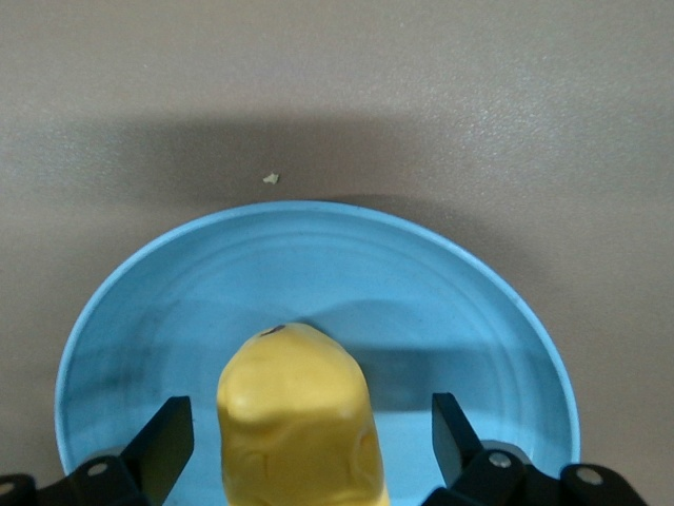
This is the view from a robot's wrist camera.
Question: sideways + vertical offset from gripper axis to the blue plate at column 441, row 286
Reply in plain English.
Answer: Move the gripper 49 millimeters right and 49 millimeters up.

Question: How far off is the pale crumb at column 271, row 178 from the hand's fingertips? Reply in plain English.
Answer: Roughly 90 millimeters.

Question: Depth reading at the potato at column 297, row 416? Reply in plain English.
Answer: It's roughly 134 millimeters from the lens.

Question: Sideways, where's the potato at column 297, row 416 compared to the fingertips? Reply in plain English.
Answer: Close to 3 millimeters left.

